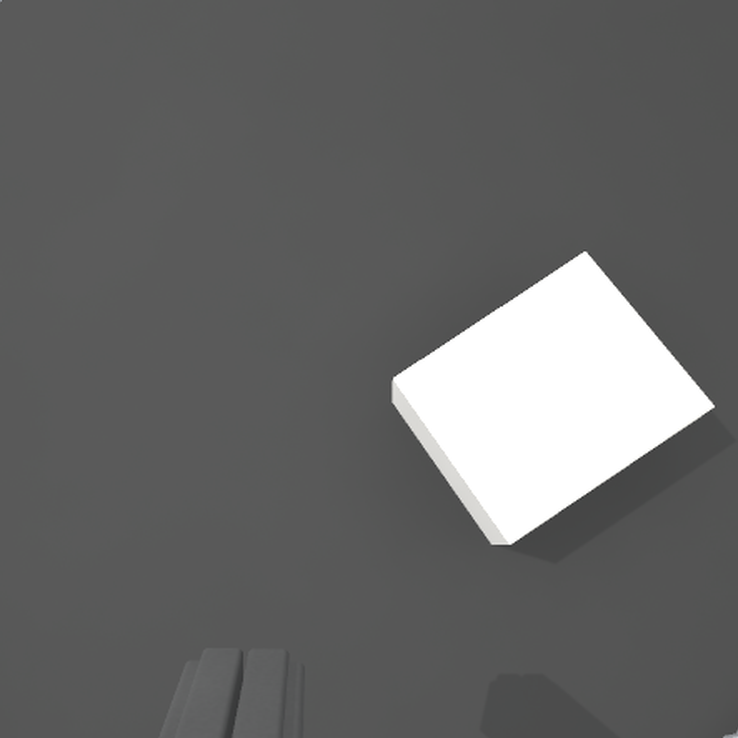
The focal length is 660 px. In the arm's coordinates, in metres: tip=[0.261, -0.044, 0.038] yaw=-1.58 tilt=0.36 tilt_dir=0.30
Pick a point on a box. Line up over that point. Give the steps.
Box: pixel (545, 400)
Where the gripper would land: (317, 620)
Gap right in the picture ≈ 0.067 m
Gap up in the picture ≈ 0.065 m
Picture right, in the arm's axes = (cos(yaw), sin(yaw)) = (cos(-1.58), sin(-1.58)) = (-0.009, -1.000)
Picture up, in the arm's axes = (-sin(yaw), cos(yaw)) = (1.000, -0.009)
Move = gap right × picture right + gap up × picture up = 0.067 × (-0.009, -1.000) + 0.065 × (1.000, -0.009) = (0.064, -0.068) m
Target = tip + move = (0.261, -0.044) + (0.064, -0.068) = (0.325, -0.112) m
Distance to move = √(0.064² + (-0.068)²) = 0.093 m
Already lined up (within 0.02 m)? 0.093 ≥ 0.02, so no
